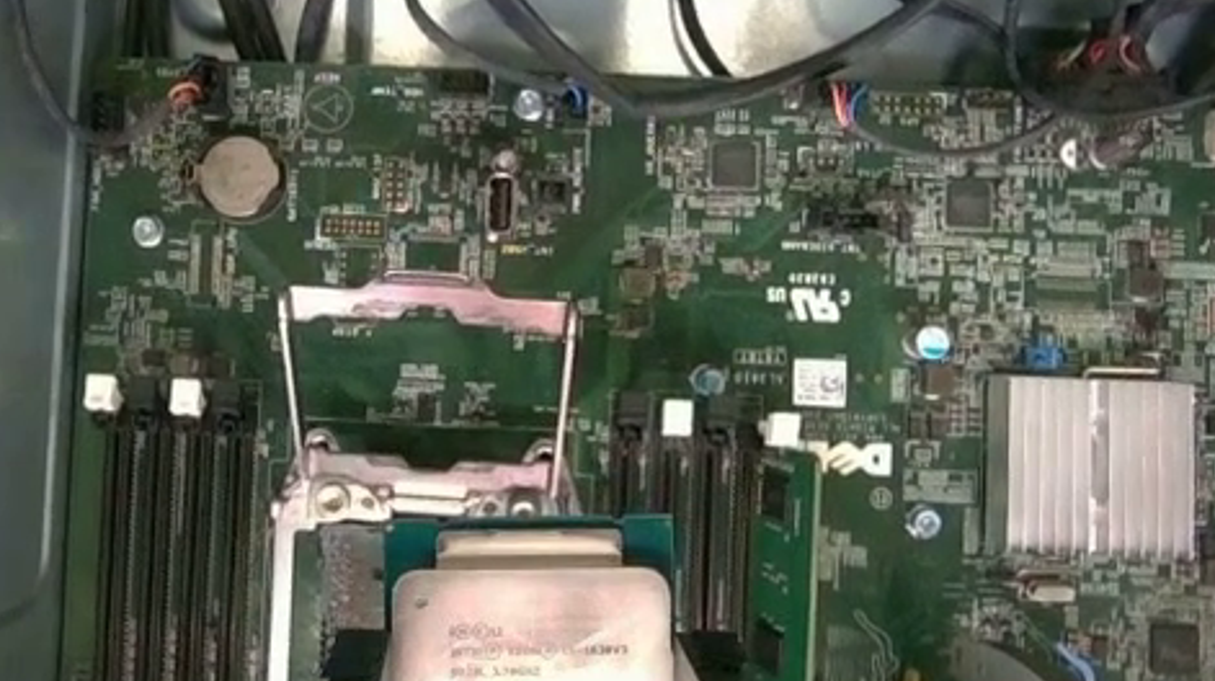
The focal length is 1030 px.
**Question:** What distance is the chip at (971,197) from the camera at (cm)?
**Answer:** 25.2 cm

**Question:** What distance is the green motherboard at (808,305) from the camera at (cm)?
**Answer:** 25.2 cm

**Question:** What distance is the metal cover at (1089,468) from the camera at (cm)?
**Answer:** 23.7 cm

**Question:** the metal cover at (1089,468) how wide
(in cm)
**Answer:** 4.6 cm

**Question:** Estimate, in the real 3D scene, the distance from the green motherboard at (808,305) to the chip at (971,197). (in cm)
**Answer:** 4.9 cm

